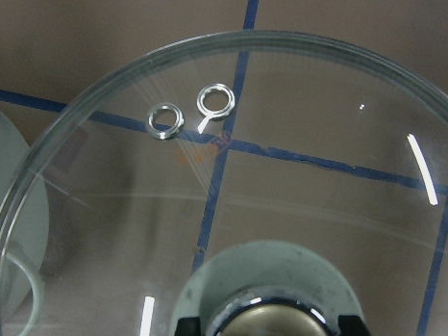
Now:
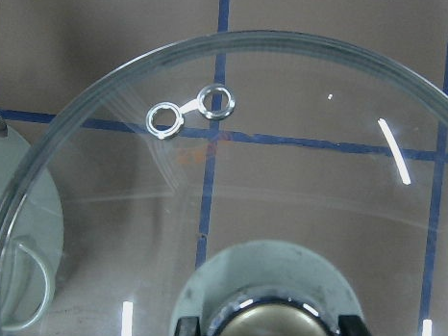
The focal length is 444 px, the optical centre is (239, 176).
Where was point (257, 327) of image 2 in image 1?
moved
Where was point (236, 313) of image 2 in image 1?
moved
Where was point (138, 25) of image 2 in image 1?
[155, 13]
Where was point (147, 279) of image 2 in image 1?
[135, 294]
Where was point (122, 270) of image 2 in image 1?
[109, 281]
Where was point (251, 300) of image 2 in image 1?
moved
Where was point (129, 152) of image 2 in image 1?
[130, 152]
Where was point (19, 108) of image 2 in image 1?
[8, 88]
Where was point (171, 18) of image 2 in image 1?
[192, 11]
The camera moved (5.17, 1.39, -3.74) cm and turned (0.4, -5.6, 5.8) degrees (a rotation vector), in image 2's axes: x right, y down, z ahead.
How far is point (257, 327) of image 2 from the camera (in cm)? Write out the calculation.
Match in image 1: it moved, so can't triangulate
Depth by eye ≈ 13.3 cm
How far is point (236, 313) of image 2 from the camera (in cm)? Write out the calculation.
Match in image 1: it moved, so can't triangulate
Depth by eye ≈ 13.4 cm
